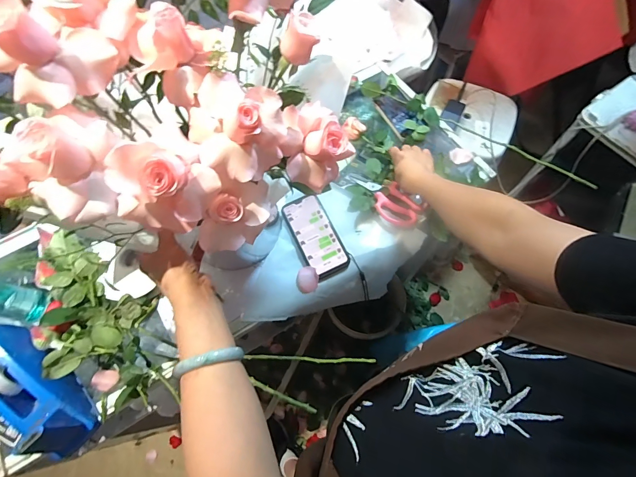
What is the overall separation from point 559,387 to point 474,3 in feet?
4.801

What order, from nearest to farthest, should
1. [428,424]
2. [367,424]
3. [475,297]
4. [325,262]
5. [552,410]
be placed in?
[552,410], [428,424], [367,424], [325,262], [475,297]

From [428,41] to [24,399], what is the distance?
4.204 ft

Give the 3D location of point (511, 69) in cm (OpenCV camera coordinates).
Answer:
(56.3, -49.2, 100.0)

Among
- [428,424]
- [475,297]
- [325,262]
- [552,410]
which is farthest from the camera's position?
[475,297]

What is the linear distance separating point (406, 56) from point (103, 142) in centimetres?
102.9

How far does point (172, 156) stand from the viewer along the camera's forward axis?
11.50 inches

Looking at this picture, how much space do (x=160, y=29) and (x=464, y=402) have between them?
370 mm

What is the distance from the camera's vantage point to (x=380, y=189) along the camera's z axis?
2.190ft

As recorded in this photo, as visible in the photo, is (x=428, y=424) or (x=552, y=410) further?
(x=428, y=424)

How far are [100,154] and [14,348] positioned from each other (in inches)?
16.90

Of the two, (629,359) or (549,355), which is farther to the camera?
(549,355)

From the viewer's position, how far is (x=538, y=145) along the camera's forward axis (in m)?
1.780

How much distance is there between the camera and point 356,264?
628 mm

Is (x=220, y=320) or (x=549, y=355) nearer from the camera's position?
(x=549, y=355)

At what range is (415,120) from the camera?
2.452ft

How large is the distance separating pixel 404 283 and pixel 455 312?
22.8 centimetres

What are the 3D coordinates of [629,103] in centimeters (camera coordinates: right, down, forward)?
(76.6, -33.2, 84.6)

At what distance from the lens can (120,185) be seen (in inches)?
10.59

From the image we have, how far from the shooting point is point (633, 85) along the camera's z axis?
2.851 feet

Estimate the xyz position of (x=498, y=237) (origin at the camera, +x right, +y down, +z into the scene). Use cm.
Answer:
(21.2, -0.1, 40.3)

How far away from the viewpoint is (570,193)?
37.29 inches

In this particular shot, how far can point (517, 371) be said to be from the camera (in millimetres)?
237
